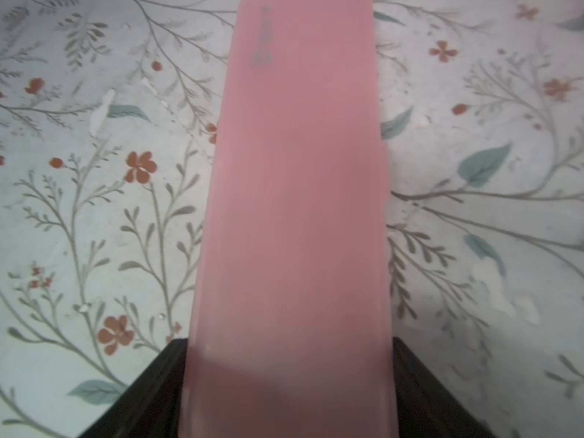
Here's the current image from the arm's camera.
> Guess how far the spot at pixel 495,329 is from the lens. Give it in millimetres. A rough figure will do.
104 mm or so.
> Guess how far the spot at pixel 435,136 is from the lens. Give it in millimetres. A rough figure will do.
129 mm or so.
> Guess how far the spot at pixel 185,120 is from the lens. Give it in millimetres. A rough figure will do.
139 mm or so.
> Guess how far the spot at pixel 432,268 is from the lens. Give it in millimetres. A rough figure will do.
112 mm or so.
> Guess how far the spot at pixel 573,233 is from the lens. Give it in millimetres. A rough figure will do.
113 mm or so.
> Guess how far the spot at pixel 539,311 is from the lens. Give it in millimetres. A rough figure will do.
105 mm or so.
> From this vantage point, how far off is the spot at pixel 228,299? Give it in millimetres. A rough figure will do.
Approximately 107 mm.
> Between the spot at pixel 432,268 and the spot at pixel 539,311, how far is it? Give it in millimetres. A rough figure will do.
Somewhere around 43 mm.
